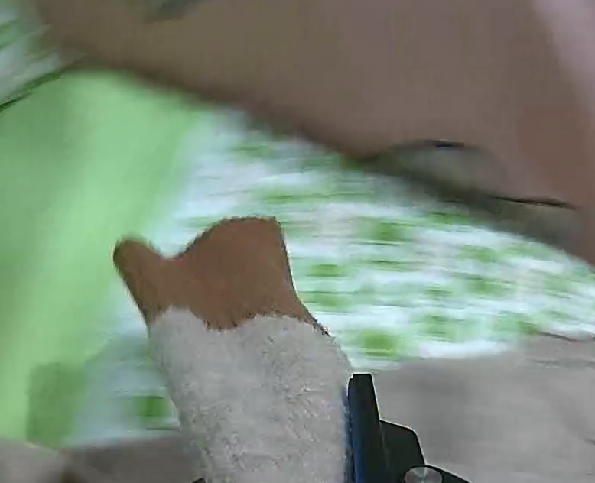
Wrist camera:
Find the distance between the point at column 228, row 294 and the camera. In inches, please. Roughly 5.6 in
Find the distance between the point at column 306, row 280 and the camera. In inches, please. Roughly 11.7 in
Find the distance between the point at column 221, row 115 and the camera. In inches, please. Roughly 14.1 in
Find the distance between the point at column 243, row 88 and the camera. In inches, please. Roughly 14.8 in
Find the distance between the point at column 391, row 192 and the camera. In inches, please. Roughly 14.3 in
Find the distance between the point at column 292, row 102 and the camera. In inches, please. Roughly 14.7 in
